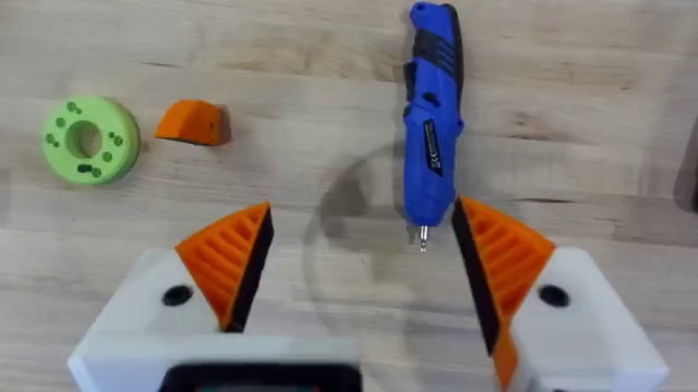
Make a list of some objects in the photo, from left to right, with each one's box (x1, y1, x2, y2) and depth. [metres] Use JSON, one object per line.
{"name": "green plastic ring", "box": [40, 96, 140, 185], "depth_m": 0.394}
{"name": "orange plastic part", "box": [155, 100, 222, 146], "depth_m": 0.351}
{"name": "blue electric screwdriver", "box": [404, 2, 464, 252], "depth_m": 0.354}

